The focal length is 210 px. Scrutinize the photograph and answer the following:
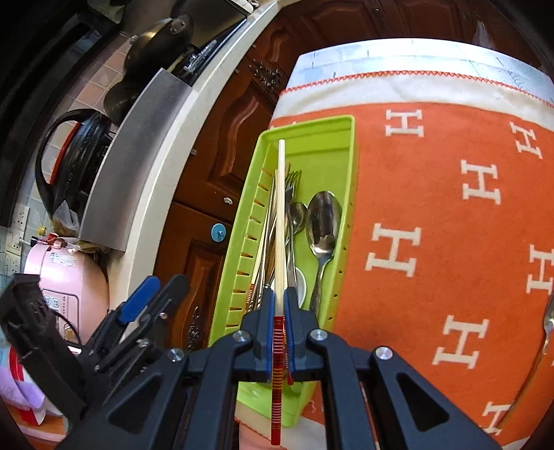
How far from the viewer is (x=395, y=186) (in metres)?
0.18

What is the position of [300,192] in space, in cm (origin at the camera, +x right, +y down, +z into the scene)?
(2.6, -5.2, 23.7)

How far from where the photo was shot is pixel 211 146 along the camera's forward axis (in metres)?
0.36

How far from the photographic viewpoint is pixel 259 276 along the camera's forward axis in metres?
0.23

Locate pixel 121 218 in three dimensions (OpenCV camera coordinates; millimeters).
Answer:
(-252, -32, 274)

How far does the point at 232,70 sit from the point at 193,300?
48.3 cm

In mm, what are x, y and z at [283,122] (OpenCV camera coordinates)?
(9, -175, 285)

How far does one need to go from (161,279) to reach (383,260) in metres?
0.33

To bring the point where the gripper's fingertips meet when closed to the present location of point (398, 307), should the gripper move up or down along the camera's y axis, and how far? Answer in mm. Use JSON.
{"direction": "down", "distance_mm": 23}

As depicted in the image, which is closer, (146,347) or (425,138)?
(146,347)

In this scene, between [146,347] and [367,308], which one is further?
[367,308]

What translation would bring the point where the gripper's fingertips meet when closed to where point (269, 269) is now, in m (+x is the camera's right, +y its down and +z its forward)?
(-0.010, -0.003, 0.101)

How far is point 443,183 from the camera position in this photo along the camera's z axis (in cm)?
15.1

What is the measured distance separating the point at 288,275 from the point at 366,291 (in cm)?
7.6

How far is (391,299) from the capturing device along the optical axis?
15.9 centimetres

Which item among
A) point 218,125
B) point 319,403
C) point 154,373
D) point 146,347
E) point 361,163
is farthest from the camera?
point 218,125

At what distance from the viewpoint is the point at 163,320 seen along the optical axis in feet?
0.41

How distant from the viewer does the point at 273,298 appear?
0.11 metres

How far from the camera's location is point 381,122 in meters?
0.20

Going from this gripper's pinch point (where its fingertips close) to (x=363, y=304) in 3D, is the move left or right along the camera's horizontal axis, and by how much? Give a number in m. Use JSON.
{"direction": "right", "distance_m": 0.075}

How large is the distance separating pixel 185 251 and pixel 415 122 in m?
0.40

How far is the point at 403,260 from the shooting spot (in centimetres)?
16.1

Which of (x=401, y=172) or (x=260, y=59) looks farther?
(x=260, y=59)

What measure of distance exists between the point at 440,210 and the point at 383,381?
0.17 meters

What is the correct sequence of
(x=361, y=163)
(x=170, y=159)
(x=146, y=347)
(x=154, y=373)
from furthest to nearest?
(x=170, y=159) > (x=361, y=163) > (x=146, y=347) > (x=154, y=373)

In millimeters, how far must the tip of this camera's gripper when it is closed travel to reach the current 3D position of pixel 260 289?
98

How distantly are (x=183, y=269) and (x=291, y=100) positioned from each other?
0.34m
